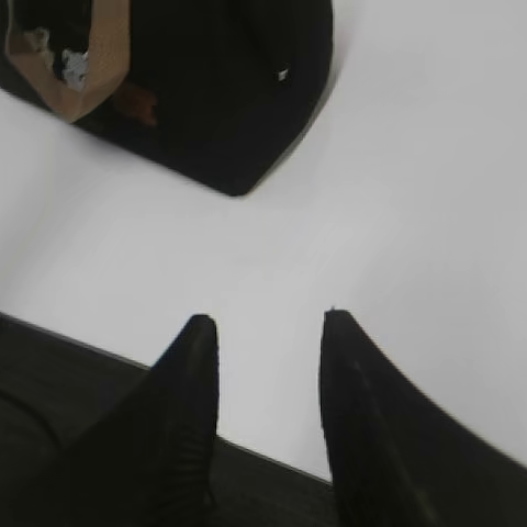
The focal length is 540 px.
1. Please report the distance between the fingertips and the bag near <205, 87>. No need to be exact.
Something like 25 centimetres.
